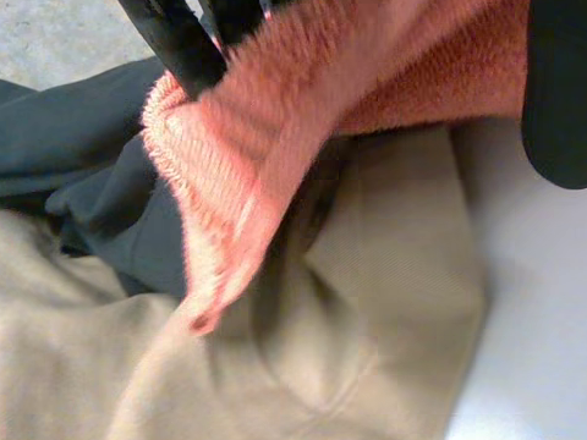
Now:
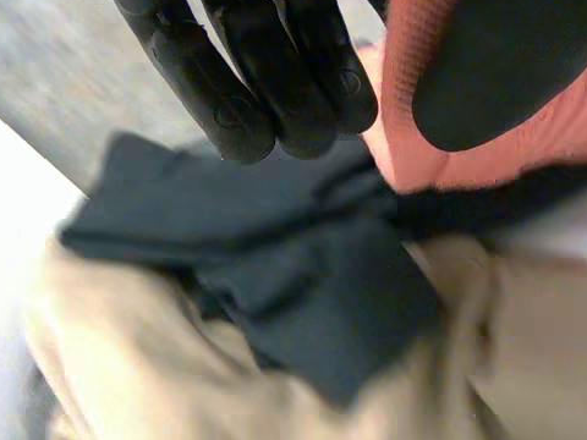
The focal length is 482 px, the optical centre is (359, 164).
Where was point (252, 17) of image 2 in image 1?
moved
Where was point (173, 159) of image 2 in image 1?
[37, 96]
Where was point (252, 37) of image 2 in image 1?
moved
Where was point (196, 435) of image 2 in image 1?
[15, 357]
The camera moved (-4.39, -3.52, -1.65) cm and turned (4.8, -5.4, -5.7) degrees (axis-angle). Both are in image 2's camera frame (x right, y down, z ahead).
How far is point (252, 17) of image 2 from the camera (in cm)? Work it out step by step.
In image 1: it moved, so can't triangulate
Depth by eye ≈ 11.9 cm
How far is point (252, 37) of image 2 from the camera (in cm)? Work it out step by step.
In image 1: it moved, so can't triangulate
Depth by eye ≈ 11.9 cm
